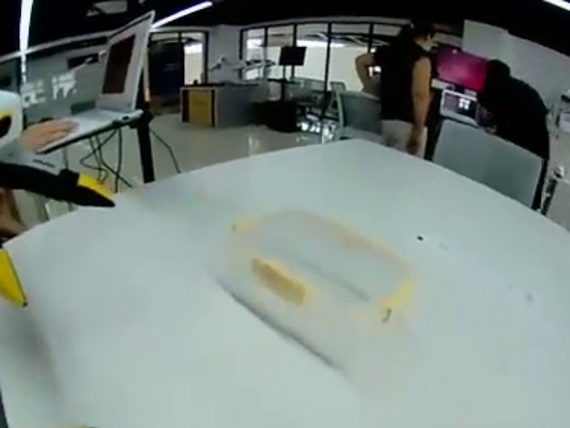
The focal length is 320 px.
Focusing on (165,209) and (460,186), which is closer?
(165,209)

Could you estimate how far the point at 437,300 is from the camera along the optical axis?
351 mm

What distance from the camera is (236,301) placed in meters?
0.328

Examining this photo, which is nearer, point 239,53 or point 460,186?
point 460,186

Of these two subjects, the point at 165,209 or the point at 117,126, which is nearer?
the point at 165,209

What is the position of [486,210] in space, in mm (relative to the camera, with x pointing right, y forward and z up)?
(484, 660, 32)

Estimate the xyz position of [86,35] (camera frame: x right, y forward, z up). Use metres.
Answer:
(-3.224, 4.074, 3.316)

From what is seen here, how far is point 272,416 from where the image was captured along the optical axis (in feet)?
0.686

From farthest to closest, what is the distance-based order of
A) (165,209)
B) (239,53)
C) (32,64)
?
(239,53)
(32,64)
(165,209)

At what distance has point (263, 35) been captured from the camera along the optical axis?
5191 millimetres

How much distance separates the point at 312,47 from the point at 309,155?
491.7cm

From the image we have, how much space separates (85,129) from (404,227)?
26.15 inches

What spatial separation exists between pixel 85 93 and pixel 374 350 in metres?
5.917

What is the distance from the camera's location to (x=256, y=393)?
8.96 inches

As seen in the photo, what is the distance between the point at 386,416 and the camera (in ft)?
0.695

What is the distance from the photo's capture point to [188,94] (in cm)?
470.7

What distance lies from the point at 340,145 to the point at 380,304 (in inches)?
33.41

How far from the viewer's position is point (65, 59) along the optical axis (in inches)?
160.29

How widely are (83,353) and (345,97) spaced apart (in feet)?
7.044

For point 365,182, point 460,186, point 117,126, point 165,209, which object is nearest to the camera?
point 165,209

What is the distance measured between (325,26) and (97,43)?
151.41 inches

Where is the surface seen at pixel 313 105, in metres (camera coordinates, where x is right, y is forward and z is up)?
(0.453, 4.743, 1.711)

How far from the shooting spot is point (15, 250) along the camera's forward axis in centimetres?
40.2
